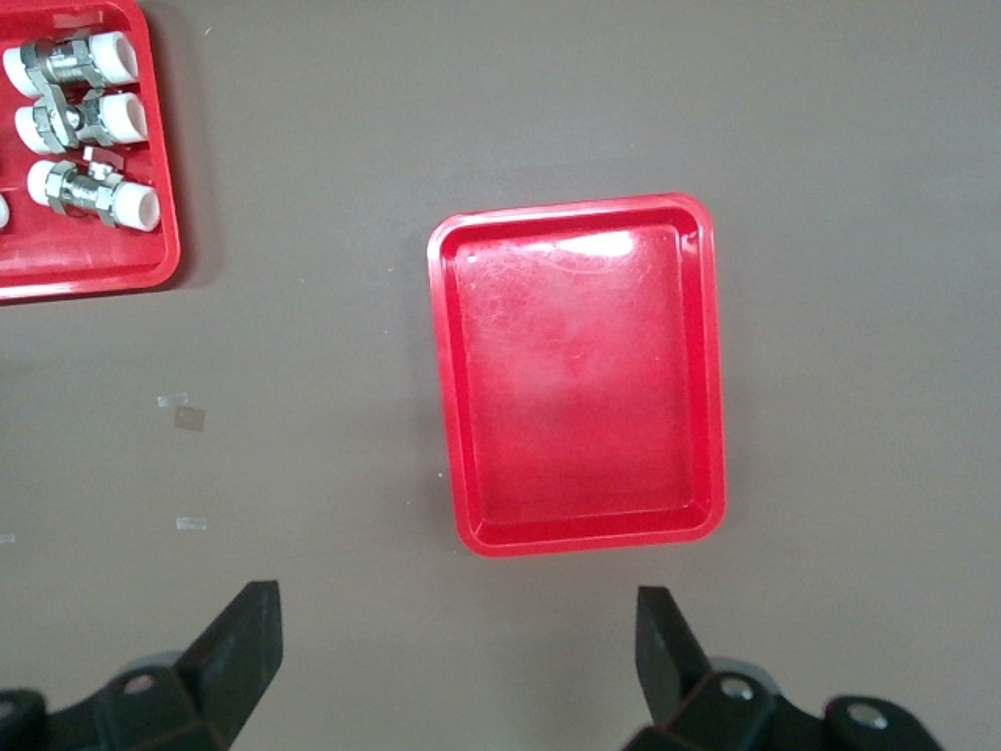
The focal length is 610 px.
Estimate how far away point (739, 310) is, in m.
0.587
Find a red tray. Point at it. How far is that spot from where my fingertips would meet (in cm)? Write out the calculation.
Where the fingertips would meet: pixel (464, 598), depth ≈ 16.4 cm
Red tray: pixel (574, 309), depth ≈ 59.0 cm
Forward = object depth - fingertip depth = 59.0 - 16.4 = 42.6 cm
Right of the fingertips ≈ 7.9 cm
Down from the fingertips ≈ -12.7 cm
Total distance = √(forward² + right² + down²) = √(42.6² + 7.9² + (-12.7)²) = 45.1 cm
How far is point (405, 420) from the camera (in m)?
0.610
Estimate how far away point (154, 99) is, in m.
0.548
